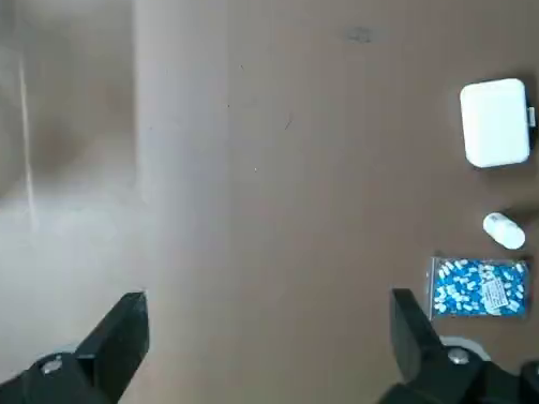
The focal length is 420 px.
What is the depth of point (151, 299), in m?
0.613
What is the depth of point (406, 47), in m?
0.545
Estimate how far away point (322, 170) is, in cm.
57.4
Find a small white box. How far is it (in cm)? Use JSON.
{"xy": [492, 104], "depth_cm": 51.5}
